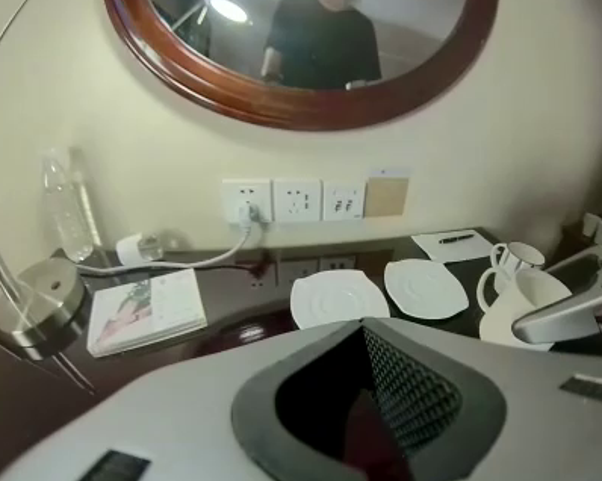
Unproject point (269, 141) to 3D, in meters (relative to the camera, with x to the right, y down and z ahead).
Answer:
(-0.061, -0.175, 0.392)

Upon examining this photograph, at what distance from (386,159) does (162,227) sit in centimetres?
48.2

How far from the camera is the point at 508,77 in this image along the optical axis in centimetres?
31.6

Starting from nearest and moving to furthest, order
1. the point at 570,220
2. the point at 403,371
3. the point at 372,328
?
the point at 403,371
the point at 372,328
the point at 570,220

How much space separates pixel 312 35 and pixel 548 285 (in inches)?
19.53

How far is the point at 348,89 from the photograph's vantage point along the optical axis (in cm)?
33.3

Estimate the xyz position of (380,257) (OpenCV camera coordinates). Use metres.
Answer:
(0.163, 0.040, 0.459)

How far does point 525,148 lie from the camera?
422 millimetres

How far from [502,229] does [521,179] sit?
7.15 inches

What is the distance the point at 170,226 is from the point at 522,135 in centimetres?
91.9

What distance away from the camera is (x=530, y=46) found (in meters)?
0.259

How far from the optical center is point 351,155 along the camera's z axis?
0.415m

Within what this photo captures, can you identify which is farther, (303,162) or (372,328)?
(303,162)

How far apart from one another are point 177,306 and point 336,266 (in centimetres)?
27.6

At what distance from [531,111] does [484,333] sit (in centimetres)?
66.1

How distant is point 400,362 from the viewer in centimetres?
7.8

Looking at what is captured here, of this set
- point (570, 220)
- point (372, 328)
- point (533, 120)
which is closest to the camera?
point (372, 328)

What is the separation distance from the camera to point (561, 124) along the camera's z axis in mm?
375

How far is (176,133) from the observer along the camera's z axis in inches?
14.59

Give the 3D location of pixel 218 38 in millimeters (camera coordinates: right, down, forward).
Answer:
(-153, -309, 284)

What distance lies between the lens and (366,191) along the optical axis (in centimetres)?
45.7

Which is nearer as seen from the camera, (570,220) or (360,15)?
(360,15)

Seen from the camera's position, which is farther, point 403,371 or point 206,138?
point 206,138
